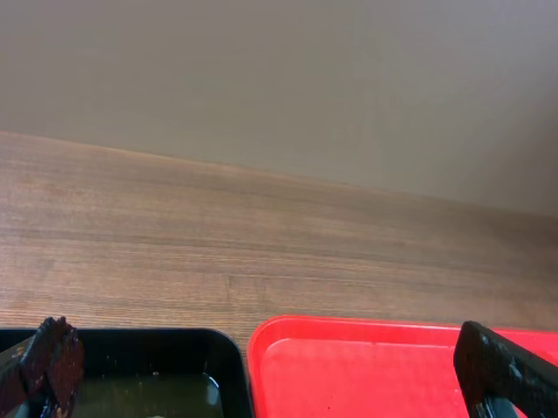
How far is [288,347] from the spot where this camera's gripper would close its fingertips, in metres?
0.241

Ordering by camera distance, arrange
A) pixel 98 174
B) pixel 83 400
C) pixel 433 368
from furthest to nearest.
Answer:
pixel 98 174 > pixel 433 368 > pixel 83 400

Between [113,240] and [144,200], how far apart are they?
0.094 m

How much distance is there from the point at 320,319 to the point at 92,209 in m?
0.279

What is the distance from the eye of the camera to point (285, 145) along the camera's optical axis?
628 mm

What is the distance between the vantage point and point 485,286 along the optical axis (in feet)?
1.646

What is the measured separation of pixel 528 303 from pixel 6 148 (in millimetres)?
713

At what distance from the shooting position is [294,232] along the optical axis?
1.608 feet

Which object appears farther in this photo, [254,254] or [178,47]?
[178,47]

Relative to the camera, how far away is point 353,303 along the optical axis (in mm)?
400

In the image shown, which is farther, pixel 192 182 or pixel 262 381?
pixel 192 182

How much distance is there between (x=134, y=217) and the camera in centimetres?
42.7

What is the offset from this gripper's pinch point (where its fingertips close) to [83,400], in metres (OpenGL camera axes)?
(-0.122, -0.089, -0.141)

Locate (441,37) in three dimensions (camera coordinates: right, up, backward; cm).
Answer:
(25.0, 26.4, -58.5)

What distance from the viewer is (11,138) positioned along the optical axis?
0.508 metres

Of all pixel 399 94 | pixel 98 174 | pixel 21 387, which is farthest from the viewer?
pixel 399 94

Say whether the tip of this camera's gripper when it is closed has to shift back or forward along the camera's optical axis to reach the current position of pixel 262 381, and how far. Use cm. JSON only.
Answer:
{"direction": "forward", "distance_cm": 18.9}

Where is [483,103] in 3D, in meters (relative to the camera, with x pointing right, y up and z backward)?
(0.354, 0.182, -0.661)

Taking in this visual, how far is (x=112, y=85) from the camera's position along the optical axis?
1.721ft

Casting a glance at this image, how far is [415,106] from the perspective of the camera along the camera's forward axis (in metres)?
0.638

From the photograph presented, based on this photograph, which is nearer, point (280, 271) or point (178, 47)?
point (280, 271)

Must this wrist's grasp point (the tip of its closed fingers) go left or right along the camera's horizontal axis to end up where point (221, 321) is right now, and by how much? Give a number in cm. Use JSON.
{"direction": "left", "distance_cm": 4.7}

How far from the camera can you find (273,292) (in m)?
0.381

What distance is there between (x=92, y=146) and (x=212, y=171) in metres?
0.181

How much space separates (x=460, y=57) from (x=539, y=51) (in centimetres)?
14.3

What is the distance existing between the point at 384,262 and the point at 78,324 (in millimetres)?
353

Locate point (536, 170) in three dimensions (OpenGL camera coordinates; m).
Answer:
(0.515, 0.078, -0.764)
